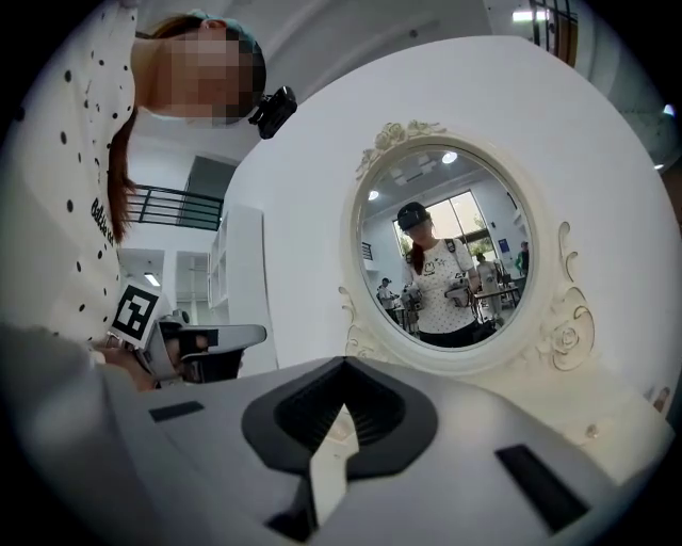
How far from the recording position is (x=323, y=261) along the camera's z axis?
622 mm

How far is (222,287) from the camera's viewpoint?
1.02 m

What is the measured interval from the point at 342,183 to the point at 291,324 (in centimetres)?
70.4

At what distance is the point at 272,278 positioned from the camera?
0.96 meters

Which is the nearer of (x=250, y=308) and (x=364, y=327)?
(x=364, y=327)

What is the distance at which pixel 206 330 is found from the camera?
0.13m

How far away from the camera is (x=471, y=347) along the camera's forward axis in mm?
298

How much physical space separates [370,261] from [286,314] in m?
0.59

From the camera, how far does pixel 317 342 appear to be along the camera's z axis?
2.181ft

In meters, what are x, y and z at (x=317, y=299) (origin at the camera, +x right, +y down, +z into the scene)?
(-0.109, 0.095, 0.655)

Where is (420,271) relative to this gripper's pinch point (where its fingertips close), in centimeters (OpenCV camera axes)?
(20.7, -6.6, 28.8)

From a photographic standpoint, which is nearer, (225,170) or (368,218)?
(368,218)

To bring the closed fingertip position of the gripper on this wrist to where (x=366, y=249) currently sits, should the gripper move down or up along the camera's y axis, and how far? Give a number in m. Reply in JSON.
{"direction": "up", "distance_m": 0.138}

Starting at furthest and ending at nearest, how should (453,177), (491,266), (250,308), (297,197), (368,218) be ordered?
(250,308) → (297,197) → (368,218) → (453,177) → (491,266)

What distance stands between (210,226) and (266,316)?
3183mm

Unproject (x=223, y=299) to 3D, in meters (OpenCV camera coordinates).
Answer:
(-0.792, 0.151, 0.914)

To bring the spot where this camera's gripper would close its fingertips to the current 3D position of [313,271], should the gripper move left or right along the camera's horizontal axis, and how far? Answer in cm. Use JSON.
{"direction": "left", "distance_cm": 11.7}

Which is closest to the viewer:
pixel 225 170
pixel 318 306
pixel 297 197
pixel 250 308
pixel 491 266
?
pixel 491 266

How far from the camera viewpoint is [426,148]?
1.192 ft

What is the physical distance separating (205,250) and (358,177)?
3336mm

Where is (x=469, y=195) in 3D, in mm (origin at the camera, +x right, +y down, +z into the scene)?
(310, -198, 313)

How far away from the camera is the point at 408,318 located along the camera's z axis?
0.40m

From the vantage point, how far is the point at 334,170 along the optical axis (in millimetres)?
587

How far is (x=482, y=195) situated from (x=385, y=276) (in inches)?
13.03

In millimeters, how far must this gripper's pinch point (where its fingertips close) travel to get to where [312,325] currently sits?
613

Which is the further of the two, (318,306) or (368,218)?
(318,306)

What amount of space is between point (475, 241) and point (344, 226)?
1.207 feet
